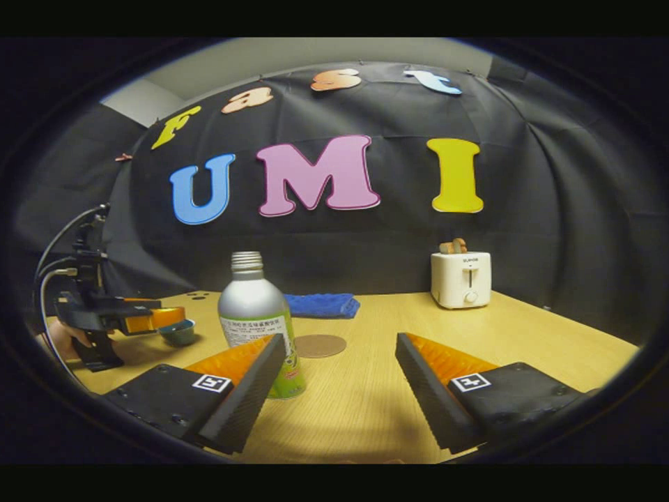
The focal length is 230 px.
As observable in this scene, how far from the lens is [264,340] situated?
0.14 metres

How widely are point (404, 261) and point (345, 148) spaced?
424 millimetres

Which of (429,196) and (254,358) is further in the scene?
(429,196)

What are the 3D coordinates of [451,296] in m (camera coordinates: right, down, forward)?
(0.266, 0.117, 0.444)

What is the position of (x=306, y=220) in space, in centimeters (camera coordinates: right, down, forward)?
(-8.3, -10.3, 65.3)

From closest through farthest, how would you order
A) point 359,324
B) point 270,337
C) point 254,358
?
1. point 254,358
2. point 270,337
3. point 359,324

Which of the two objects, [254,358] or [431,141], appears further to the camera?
[431,141]

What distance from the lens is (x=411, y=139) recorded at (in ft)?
1.82

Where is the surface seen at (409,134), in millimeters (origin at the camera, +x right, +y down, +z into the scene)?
(222, -403, 554)

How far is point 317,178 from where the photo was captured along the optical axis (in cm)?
62.2

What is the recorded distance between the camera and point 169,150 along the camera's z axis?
0.66 meters

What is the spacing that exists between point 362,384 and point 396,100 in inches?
32.26

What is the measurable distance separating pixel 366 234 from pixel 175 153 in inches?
34.04

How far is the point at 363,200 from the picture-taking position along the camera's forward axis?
0.61 metres

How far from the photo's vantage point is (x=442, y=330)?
0.35 meters

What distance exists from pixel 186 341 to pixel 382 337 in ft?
1.20

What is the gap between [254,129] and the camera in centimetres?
62.1

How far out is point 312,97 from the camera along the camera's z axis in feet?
1.90

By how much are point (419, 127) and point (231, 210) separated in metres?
0.67

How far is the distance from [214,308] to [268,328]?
1.813ft

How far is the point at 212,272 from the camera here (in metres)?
0.72

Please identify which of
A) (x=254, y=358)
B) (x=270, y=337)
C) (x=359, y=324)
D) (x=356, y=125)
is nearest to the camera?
(x=254, y=358)
